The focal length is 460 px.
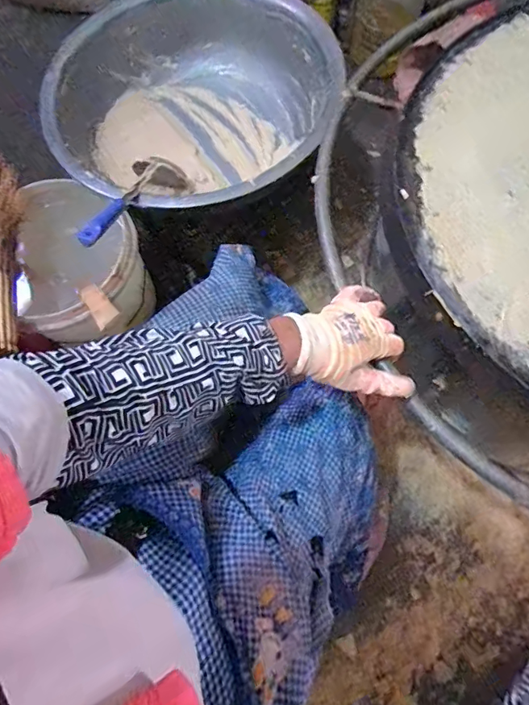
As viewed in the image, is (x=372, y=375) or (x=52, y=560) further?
(x=372, y=375)

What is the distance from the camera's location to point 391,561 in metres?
0.916

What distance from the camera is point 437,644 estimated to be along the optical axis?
0.875m

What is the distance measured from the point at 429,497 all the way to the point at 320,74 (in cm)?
86.9

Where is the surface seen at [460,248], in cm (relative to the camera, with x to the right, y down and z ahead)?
(22.1, -11.9, 50.9)

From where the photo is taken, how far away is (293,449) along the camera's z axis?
528mm

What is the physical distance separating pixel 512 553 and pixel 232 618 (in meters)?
0.747

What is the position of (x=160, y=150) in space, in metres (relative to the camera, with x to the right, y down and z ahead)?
(-0.216, -0.419, 0.903)

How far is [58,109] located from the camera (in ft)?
2.781

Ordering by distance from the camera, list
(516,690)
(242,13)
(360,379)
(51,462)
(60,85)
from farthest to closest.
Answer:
(242,13) → (60,85) → (360,379) → (516,690) → (51,462)

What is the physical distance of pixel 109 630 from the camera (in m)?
0.269

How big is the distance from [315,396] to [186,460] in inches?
7.03

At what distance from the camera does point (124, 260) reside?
71.1 cm

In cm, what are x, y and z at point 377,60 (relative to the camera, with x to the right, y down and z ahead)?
(16.3, -42.0, 62.1)

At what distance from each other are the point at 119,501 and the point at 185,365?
0.437ft

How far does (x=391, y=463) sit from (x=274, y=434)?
485 mm

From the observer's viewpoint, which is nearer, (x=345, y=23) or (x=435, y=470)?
(x=435, y=470)

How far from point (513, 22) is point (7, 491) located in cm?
77.2

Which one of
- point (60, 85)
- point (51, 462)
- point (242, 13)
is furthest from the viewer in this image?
point (242, 13)

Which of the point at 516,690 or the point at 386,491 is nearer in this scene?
the point at 516,690

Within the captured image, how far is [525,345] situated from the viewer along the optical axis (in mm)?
473

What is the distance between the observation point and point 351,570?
0.758m

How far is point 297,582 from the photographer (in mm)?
438
